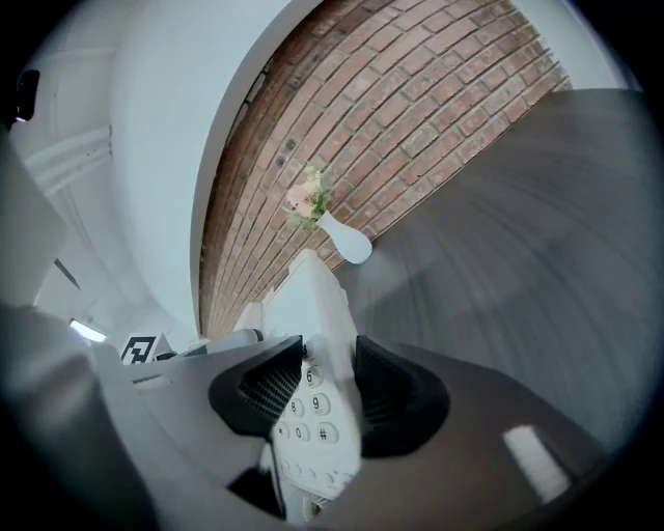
[INFO] farther item, the point at (431,320) vs the point at (310,126): The point at (310,126)
[INFO] sensor-to-point at (395,197) distance: 0.47 m
[INFO] the point at (452,306) camera range: 0.18 m
